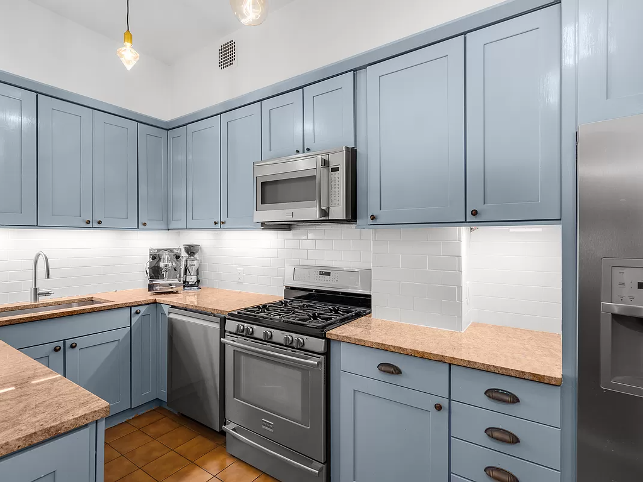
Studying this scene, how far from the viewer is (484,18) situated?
5.56 ft

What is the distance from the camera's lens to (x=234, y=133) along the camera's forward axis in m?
2.88

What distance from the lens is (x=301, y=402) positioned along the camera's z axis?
2.00 meters

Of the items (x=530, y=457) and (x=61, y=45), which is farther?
(x=61, y=45)

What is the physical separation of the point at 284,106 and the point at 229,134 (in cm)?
62

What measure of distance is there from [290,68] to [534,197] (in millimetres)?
2135

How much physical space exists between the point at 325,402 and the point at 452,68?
6.16 feet

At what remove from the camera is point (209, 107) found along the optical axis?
10.0 ft

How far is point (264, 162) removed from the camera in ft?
8.35

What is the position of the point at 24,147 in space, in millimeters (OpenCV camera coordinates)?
(-2120, -669, 2528)

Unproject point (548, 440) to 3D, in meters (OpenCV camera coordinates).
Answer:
(0.87, 0.76, 1.35)

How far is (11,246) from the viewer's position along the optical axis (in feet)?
8.88

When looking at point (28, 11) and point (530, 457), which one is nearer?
point (530, 457)

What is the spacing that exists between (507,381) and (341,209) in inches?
47.5

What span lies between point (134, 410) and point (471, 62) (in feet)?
11.1

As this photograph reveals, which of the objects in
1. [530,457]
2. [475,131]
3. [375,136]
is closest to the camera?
[530,457]

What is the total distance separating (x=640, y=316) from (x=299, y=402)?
1594 mm

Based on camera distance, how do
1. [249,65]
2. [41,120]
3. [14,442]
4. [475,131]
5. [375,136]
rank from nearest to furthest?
[14,442] < [475,131] < [375,136] < [41,120] < [249,65]

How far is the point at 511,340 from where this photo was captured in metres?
1.77

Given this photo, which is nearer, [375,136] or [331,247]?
[375,136]

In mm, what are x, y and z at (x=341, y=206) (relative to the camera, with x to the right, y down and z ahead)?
(120, -205, 2127)

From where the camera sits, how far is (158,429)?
2.68m

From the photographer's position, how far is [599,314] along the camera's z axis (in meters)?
1.22
